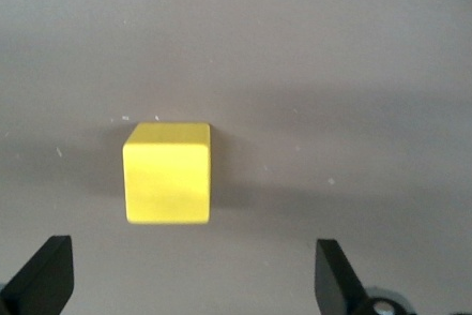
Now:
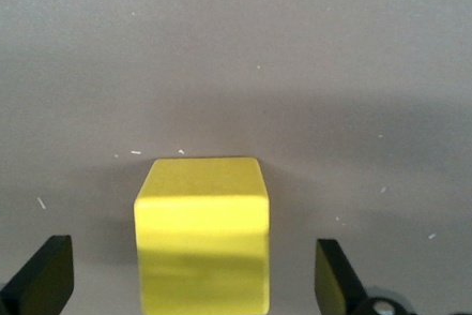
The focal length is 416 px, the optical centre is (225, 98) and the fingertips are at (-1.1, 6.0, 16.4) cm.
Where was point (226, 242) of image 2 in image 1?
[182, 174]
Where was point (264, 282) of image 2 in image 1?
[206, 199]
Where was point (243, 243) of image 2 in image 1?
[193, 175]
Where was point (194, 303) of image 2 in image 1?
[161, 211]
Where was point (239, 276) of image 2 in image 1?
[190, 195]
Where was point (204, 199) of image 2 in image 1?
[168, 146]
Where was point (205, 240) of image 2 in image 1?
[169, 171]
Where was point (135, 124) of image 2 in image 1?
[124, 98]
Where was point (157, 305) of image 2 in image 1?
[137, 213]
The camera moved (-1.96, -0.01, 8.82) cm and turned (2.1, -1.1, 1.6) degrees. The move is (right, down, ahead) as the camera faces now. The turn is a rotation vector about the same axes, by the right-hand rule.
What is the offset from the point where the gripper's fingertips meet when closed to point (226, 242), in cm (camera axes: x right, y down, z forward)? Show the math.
In image 1: (182, 174)
Lens distortion: small
Without the rotation = (182, 174) rotated by (-2.1, 1.1, -1.6) degrees = (192, 191)
Disparity in y = 191 - 242 = -51 px
Pixels from centre = 191 - 98 = 93 px
Depth = (focal length * move down - pixels from centre * move ahead) / disparity = (416 * (-0.01) - 93 * 8.82) / (-51) = (-4.16 - 820.26) / (-51) = -824.42 / (-51) = 16.2 cm
Right of the camera = (x - centre x) * depth / focal length = (226 - 225) * 16.2 / 416 = 0.0 cm
Down from the camera = (y - centre y) * depth / focal length = (242 - 98) * 16.2 / 416 = 5.6 cm
From the fingertips = (right, down, depth) - fingertips = (0.0, 5.6, 16.2) - (-1.1, 6.0, 16.4) = (1.1, -0.4, -0.2) cm
Would closing now pinch that exact spot? yes
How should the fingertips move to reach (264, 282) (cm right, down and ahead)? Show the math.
In image 1: (206, 199)
Lens distortion: small
Without the rotation = (206, 199) rotated by (-2.1, 1.1, -1.6) degrees = (217, 216)
Disparity in y = 216 - 282 = -66 px
Pixels from centre = 216 - 98 = 118 px
Depth = (focal length * move down - pixels from centre * move ahead) / disparity = (416 * (-0.01) - 118 * 8.82) / (-66) = (-4.16 - 1040.76) / (-66) = -1044.92 / (-66) = 15.8 cm
Right of the camera = (x - centre x) * depth / focal length = (264 - 225) * 15.8 / 416 = 1.5 cm
Down from the camera = (y - centre y) * depth / focal length = (282 - 98) * 15.8 / 416 = 7.0 cm
From the fingertips = (right, down, depth) - fingertips = (1.5, 7.0, 15.8) - (-1.1, 6.0, 16.4) = (2.6, 1.0, -0.6) cm
Would closing now pinch that exact spot? maybe
